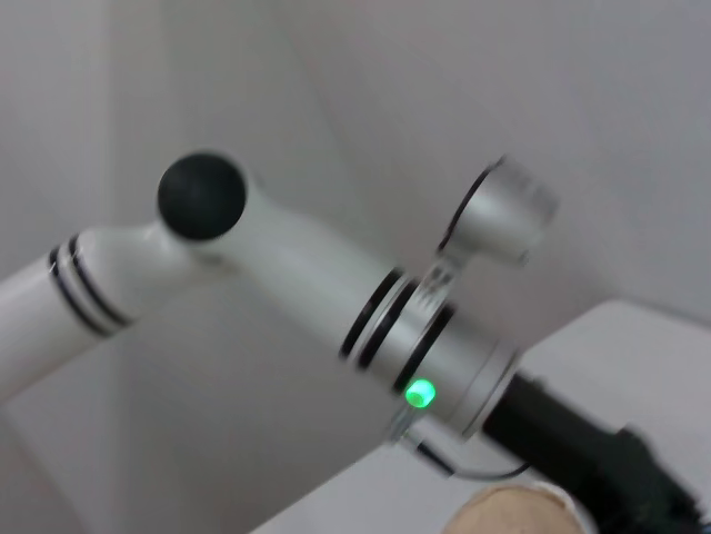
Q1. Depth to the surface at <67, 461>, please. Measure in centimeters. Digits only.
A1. 108.9

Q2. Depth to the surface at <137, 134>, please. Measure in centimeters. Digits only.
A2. 95.6

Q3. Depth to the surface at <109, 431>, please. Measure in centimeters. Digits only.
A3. 108.9

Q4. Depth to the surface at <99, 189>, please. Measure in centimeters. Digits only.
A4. 95.4

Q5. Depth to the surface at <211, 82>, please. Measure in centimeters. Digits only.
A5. 97.9

